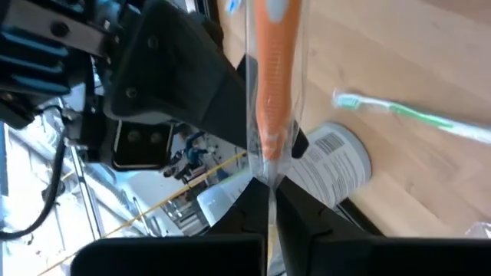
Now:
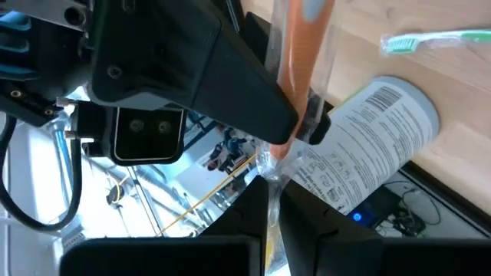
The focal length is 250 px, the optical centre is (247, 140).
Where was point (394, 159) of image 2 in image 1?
[331, 197]
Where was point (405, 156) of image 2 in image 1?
[340, 196]
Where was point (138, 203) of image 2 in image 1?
[79, 203]
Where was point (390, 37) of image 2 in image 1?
[340, 94]
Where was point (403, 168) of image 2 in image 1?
[341, 204]
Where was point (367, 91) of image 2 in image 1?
[318, 134]
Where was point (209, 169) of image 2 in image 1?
[165, 175]
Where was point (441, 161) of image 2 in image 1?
[371, 203]
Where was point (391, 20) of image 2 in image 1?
[343, 79]
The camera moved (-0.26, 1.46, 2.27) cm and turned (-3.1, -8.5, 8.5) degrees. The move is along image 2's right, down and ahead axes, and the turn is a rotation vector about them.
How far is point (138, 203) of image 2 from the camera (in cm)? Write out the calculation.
Match in image 1: (79, 203)
Lens distortion: small
With the camera's turn undone = (79, 203) rotated by (3.1, 8.5, -8.5) degrees = (139, 204)
Parallax in x = 139 - 138 = 1 px, too small to triangulate
Estimated depth ~ 416.5 cm
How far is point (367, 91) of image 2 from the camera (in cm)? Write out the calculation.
Match in image 1: (318, 134)
Lens distortion: small
With the camera's turn undone = (318, 134) rotated by (3.1, 8.5, -8.5) degrees = (358, 106)
Parallax in y = 106 - 91 = 15 px
Pixels from centre = 106 - 140 = -34 px
Depth = (focal length * move down - pixels from centre * move ahead) / parallax = (250 * 1.46 - (-34) * 2.27) / 15 = (365 - (-77.18)) / 15 = 442.18 / 15 = 29.5 cm
